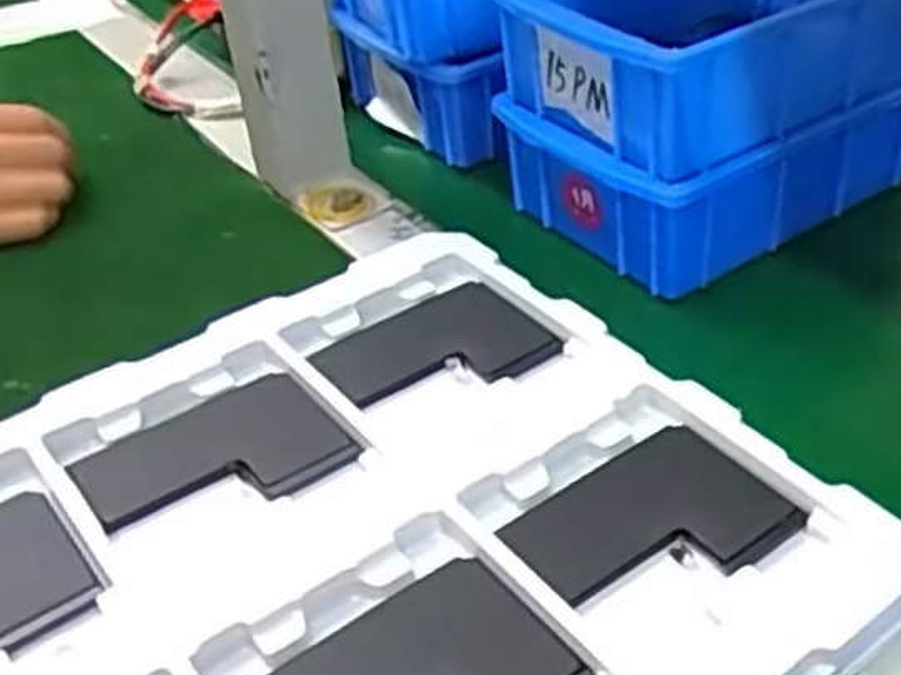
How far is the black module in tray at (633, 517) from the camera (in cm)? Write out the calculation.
Edge pixels: (498, 534), (806, 515)
Physical size ≈ 10.8 cm
Size in pixels = √((806 − 498)² + (534 − 515)²) = 309 px
Focal length ≈ 1100 px
Distance from the camera = focal length × physical size ÷ size in pixels = 1100 × 10.8 ÷ 309 = 38.4 cm
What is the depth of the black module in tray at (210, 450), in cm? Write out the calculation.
Edge pixels: (96, 517), (326, 412)
Physical size ≈ 9.6 cm
Size in pixels = √((326 − 96)² + (517 − 412)²) = 253 px
Distance from the camera = focal length × physical size ÷ size in pixels = 1100 × 9.6 ÷ 253 = 41.7 cm
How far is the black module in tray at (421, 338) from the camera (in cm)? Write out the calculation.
Edge pixels: (309, 360), (562, 342)
Physical size ≈ 10.8 cm
Size in pixels = √((562 − 309)² + (360 − 342)²) = 254 px
Distance from the camera = focal length × physical size ÷ size in pixels = 1100 × 10.8 ÷ 254 = 46.8 cm
